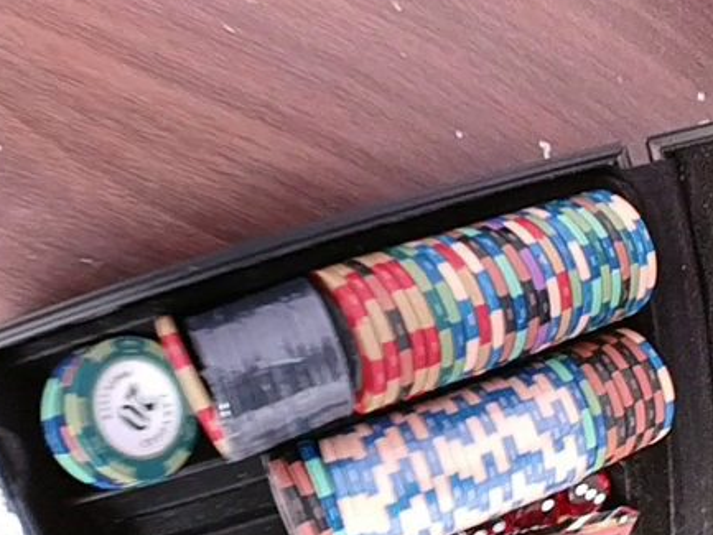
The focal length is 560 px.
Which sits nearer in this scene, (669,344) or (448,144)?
(669,344)

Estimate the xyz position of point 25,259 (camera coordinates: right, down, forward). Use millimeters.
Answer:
(-102, -4, 153)

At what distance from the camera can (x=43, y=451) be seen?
5.18 inches

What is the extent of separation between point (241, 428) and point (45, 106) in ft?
0.386

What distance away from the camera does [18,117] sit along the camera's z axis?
151 mm

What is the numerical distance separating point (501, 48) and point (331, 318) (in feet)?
0.373

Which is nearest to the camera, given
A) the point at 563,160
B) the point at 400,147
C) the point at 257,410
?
the point at 257,410

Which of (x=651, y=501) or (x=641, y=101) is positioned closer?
(x=651, y=501)

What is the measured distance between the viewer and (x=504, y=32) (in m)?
0.180

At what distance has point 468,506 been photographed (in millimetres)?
133

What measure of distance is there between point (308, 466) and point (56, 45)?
5.91 inches

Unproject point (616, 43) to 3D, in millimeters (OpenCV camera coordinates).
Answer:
(100, -87, 189)

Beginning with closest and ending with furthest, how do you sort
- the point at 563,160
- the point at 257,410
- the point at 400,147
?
the point at 257,410 → the point at 563,160 → the point at 400,147

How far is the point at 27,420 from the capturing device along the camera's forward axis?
5.11 inches

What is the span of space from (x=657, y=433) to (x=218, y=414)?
12.7 cm

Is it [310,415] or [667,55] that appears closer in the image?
[310,415]

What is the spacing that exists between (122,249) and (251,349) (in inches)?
2.47

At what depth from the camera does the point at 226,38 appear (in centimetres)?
16.3

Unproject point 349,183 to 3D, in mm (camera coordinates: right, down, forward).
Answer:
(-2, -26, 172)

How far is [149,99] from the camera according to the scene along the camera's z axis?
15.9 cm

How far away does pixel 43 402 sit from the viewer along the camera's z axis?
0.125 m

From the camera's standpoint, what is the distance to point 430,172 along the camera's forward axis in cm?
17.6

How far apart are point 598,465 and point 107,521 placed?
151 mm
